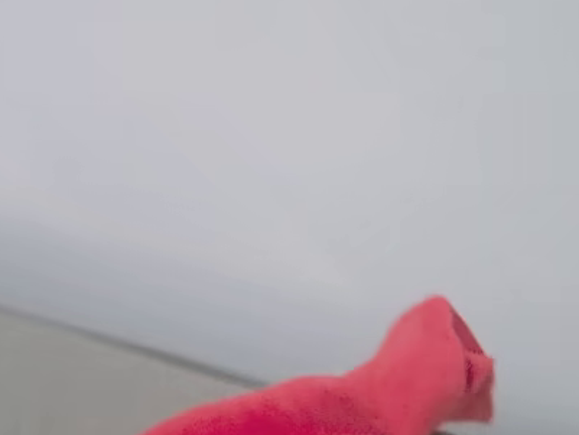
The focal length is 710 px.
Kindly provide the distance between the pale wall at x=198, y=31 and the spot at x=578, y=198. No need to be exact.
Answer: ~219 millimetres.
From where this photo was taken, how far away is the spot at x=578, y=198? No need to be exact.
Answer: ~362 millimetres.
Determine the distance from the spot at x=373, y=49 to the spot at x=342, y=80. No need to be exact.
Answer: ~28 millimetres.
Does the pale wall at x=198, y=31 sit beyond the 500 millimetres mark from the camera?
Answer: No.
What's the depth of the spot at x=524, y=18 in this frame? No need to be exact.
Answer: ~317 millimetres.
